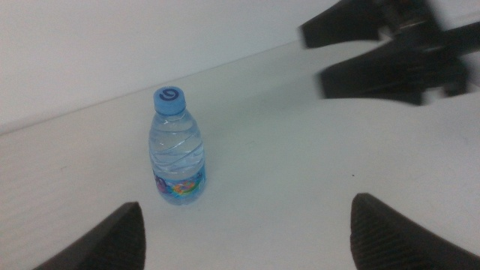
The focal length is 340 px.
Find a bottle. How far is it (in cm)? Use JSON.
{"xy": [178, 147], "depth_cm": 37.9}
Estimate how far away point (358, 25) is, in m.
0.29
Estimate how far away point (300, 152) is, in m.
0.55
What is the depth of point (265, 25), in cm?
68.9
